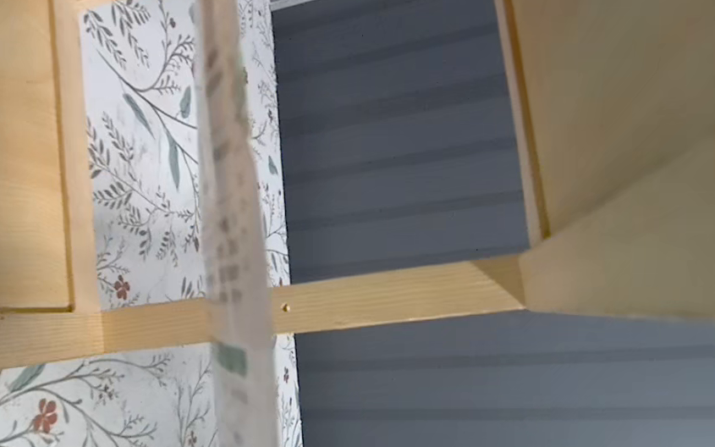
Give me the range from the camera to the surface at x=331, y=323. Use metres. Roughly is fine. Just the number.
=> 0.24
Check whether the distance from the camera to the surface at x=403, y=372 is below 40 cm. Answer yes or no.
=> No
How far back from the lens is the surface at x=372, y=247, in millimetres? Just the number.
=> 691
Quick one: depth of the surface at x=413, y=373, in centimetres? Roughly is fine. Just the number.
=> 67
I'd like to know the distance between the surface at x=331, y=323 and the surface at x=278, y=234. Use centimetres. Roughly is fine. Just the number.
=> 39
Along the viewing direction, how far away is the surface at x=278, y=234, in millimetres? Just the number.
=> 614
